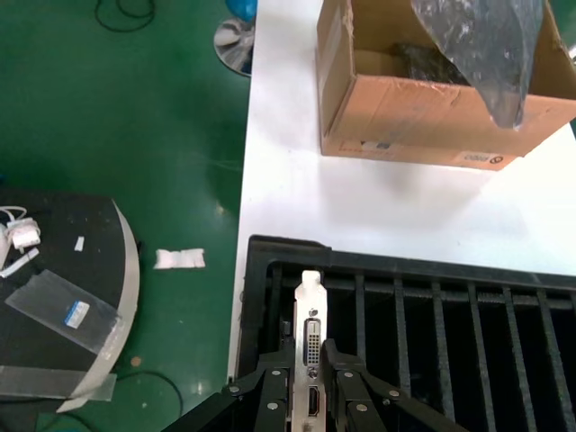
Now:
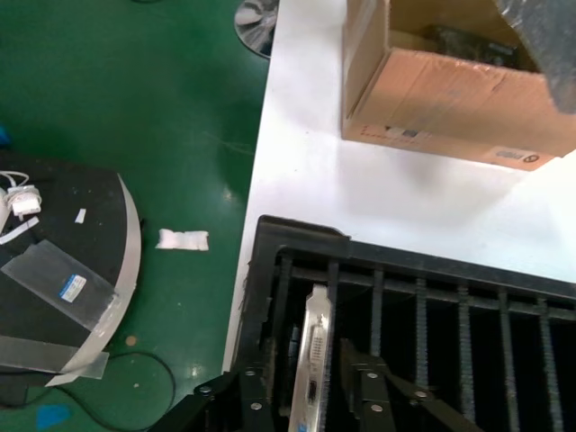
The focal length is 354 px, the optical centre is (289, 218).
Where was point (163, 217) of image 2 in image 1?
[159, 238]
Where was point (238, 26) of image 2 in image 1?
[217, 47]
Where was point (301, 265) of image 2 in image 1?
[290, 275]
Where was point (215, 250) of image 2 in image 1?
[211, 266]
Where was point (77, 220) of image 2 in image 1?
[76, 248]
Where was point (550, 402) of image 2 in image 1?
[518, 379]
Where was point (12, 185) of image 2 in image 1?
[11, 220]
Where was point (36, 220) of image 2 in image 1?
[36, 251]
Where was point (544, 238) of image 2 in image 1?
[514, 232]
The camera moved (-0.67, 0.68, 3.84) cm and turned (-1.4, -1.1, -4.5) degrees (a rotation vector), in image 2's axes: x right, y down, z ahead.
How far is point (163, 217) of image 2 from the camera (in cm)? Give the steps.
Match in image 1: (159, 238)
Lens distortion: small
With the camera's turn undone = (159, 238) rotated by (1.4, 1.1, 4.5) degrees = (166, 219)
Shift in x = 166 − 163 = 3 px, too small to triangulate
Estimated depth ≈ 110.6 cm
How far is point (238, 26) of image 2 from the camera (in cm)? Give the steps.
Match in image 1: (217, 47)
Lens distortion: small
With the camera's turn undone = (217, 47) rotated by (1.4, 1.1, 4.5) degrees = (237, 32)
Shift in y = 32 − 26 = 6 px, too small to triangulate
Estimated depth ≈ 148.6 cm
